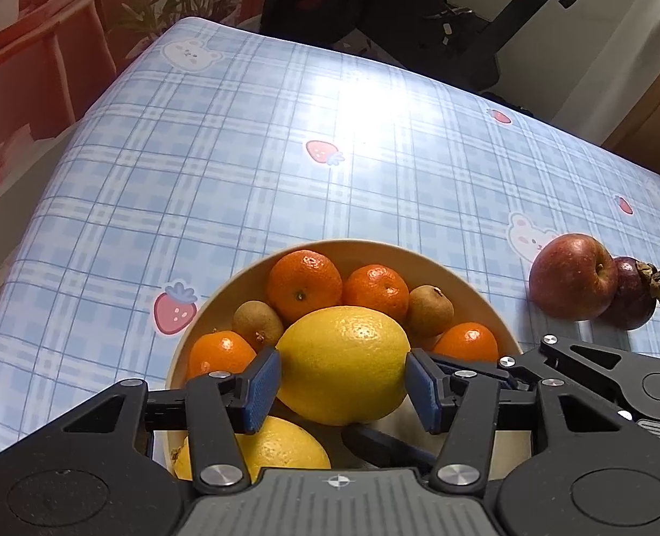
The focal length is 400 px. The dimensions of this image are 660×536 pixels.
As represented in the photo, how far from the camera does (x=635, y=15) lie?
663 mm

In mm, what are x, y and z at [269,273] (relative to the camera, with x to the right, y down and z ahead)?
(-31, 3, 208)

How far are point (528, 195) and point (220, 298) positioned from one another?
0.28 meters

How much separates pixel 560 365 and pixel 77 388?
0.25 metres

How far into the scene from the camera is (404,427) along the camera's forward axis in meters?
0.20

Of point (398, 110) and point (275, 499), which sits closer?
point (275, 499)

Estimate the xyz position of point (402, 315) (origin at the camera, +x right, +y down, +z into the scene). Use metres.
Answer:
(0.039, 0.026, 0.214)

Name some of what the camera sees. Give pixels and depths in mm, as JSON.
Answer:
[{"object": "tan bowl", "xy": [210, 328], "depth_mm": 189}, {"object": "dark mangosteen", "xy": [636, 293], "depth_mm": 241}, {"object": "exercise bike", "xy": [428, 5], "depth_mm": 670}, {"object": "red apple", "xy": [571, 276], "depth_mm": 227}, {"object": "blue checked tablecloth", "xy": [293, 139], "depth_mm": 296}]

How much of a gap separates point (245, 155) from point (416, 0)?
0.80 m

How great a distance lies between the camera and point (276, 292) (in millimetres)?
201

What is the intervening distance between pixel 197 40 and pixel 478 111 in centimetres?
30.4

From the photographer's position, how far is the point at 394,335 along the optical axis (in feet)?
0.51

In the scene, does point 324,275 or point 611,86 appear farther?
point 611,86

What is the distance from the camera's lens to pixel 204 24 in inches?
14.35

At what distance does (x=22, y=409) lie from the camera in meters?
0.16

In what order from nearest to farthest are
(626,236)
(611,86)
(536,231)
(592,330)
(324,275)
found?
(324,275) → (592,330) → (536,231) → (626,236) → (611,86)

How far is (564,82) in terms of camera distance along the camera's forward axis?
3.358ft

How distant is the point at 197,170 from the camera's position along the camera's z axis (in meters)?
0.26
